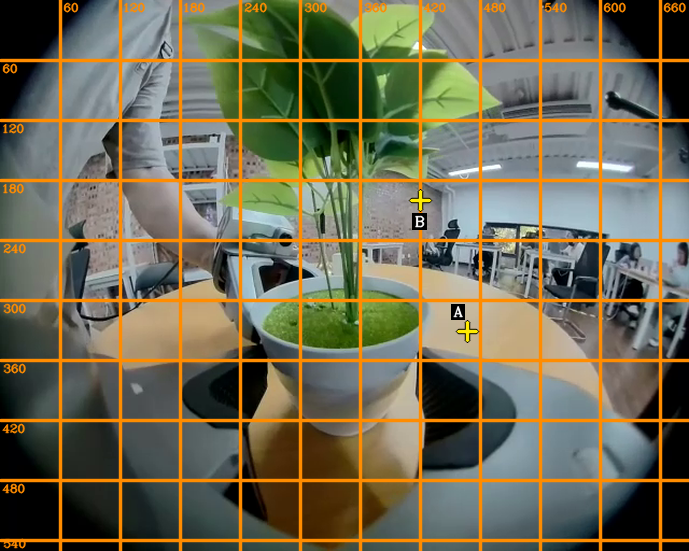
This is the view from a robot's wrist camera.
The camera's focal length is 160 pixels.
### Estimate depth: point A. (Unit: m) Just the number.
0.21

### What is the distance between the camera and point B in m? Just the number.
3.95

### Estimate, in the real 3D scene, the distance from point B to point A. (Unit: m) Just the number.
4.64

